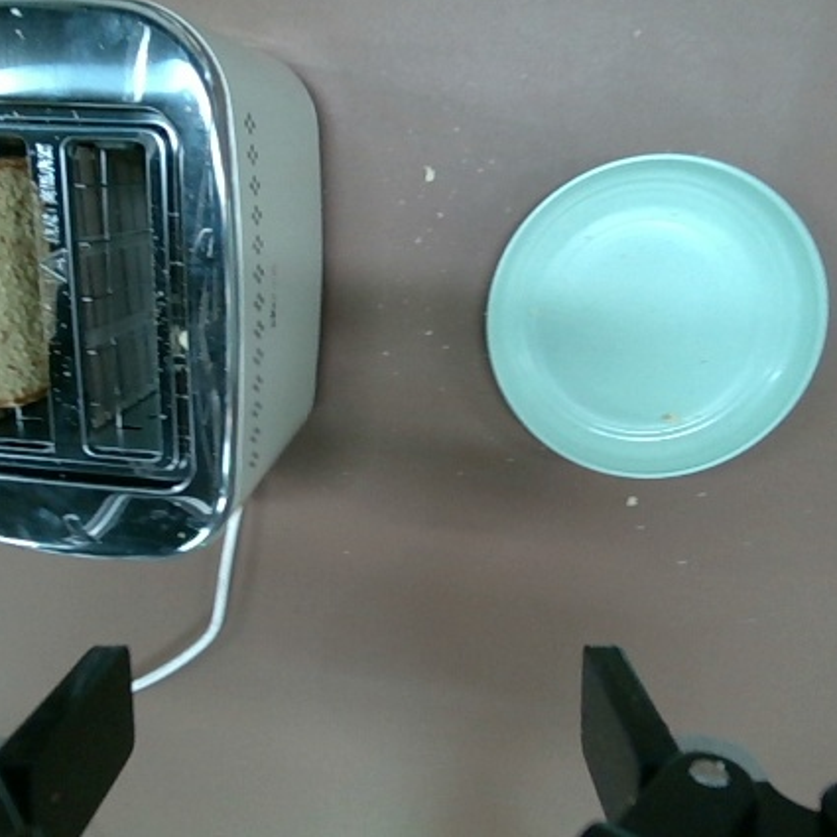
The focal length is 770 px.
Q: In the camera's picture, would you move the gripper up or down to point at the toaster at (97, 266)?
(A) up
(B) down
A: A
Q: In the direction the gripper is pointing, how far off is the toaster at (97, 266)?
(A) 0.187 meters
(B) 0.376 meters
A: A
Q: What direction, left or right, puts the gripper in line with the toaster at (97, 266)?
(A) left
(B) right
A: A
